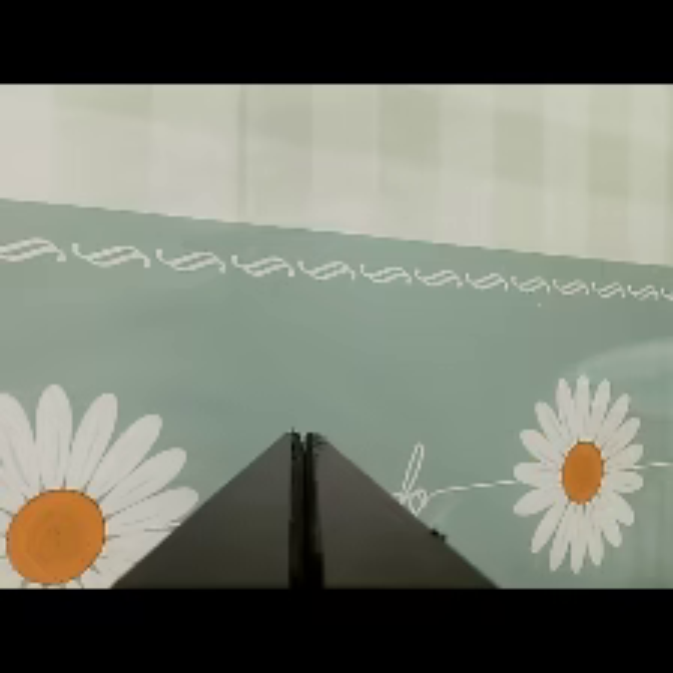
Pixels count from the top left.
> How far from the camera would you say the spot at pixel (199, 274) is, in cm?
31.3cm
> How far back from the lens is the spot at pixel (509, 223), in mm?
403mm
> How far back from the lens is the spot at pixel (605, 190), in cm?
44.3cm
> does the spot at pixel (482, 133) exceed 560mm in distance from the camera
no
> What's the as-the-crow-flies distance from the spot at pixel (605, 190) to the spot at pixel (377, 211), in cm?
17.3cm
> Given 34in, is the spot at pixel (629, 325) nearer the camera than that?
yes
